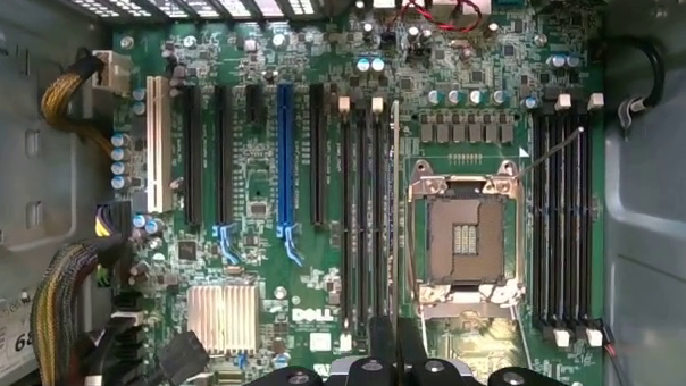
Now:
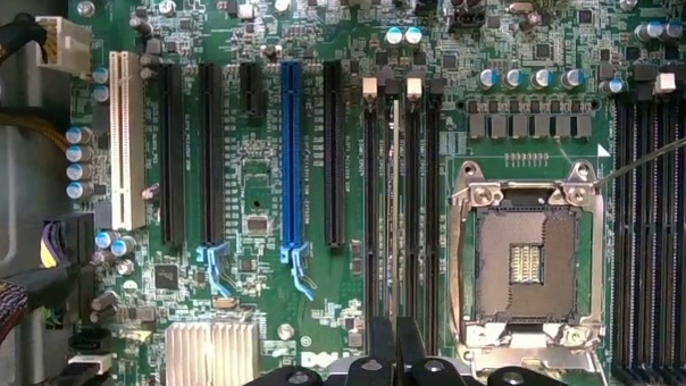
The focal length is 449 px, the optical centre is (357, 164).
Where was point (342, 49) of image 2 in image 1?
[324, 74]
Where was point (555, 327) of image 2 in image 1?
[488, 288]
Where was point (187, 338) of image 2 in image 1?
[204, 297]
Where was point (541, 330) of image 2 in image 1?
[477, 290]
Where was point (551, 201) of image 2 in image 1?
[484, 191]
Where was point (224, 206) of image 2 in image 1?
[232, 194]
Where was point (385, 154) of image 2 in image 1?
[357, 155]
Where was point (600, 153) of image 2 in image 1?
[521, 154]
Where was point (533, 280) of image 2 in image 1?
[471, 252]
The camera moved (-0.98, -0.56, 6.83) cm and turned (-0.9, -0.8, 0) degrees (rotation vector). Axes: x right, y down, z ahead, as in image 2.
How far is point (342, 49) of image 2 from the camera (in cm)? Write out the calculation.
In image 1: (324, 74)
Lens distortion: small
Corrected for the turn = (324, 74) rotated by (0.9, 0.8, 0) degrees = (330, 67)
Shift in y = 67 − 49 = 18 px
Pixels from centre = 67 − 164 = -97 px
Depth = (focal length × move down − pixels from centre × move ahead) / shift = (449 × (-0.56) − (-97) × 6.83) / 18 = (-251.44 − (-662.51)) / 18 = 411.07 / 18 = 22.8 cm
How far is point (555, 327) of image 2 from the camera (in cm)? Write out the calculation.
In image 1: (488, 288)
Lens distortion: small
Corrected for the turn = (488, 288) rotated by (0.9, 0.8, 0) degrees = (494, 281)
Shift in x = 494 − 555 = -61 px
Pixels from centre = 494 − 357 = 137 px
Depth = (focal length × move right − pixels from centre × move ahead) / shift = (449 × (-0.98) − 137 × 6.83) / (-61) = (-440.02 − 935.71) / (-61) = -1375.73 / (-61) = 22.6 cm
